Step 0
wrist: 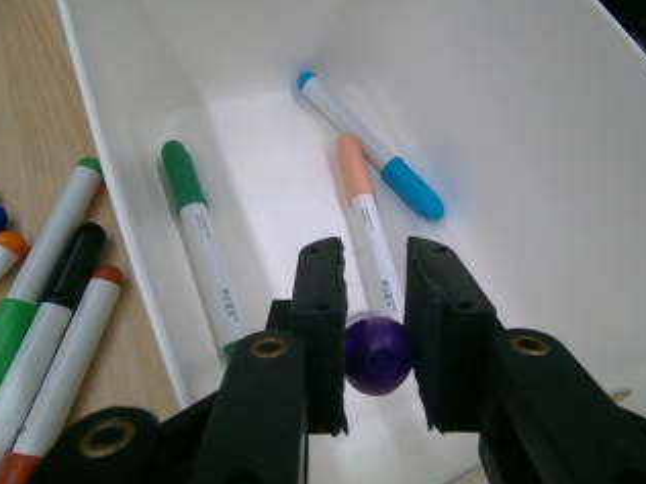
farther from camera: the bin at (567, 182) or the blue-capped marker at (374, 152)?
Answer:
The blue-capped marker.
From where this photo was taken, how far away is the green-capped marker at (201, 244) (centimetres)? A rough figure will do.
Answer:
23 centimeters.
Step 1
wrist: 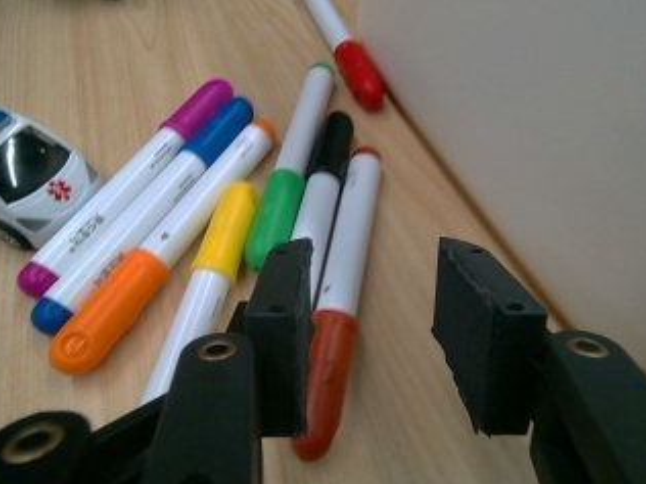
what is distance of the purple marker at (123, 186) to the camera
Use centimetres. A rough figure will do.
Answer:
18 centimeters.
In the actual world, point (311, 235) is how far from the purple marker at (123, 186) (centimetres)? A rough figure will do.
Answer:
8 centimeters.
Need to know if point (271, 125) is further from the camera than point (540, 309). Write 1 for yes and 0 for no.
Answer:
1
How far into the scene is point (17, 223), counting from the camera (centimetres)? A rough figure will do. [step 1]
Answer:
17 centimeters.
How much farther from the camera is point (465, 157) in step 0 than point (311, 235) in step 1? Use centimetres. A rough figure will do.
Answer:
8 centimeters.
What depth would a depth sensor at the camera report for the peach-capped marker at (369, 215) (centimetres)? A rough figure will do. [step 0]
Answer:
26 centimeters.
